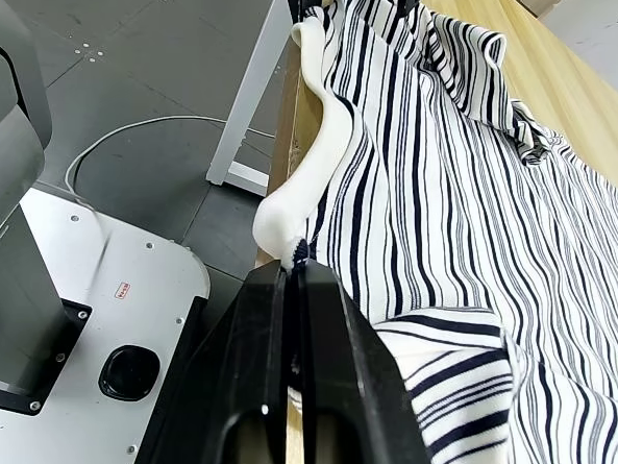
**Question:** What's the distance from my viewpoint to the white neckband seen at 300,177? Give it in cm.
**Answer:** 11.7 cm.

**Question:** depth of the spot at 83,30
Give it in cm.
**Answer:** 101.8 cm.

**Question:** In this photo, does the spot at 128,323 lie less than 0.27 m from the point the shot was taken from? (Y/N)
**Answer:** N.

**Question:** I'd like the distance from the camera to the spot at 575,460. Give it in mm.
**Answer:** 122 mm.

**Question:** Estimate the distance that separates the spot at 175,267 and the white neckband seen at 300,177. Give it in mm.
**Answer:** 560 mm.

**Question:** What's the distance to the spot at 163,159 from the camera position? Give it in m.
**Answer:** 0.922 m.

